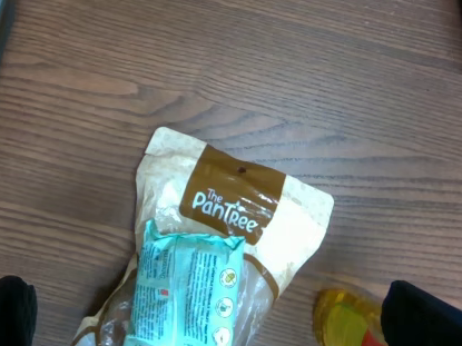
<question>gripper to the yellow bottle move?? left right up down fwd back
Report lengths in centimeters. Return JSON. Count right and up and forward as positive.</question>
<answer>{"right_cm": 10.6, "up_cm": -14.0, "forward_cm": 12.0}</answer>
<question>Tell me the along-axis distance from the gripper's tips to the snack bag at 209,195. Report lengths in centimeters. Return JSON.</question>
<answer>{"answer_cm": 16.4}</answer>
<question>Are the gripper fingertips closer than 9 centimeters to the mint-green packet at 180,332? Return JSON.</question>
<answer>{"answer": false}</answer>
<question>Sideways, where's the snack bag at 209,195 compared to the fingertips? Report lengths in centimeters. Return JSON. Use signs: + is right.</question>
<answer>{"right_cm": 0.5}</answer>
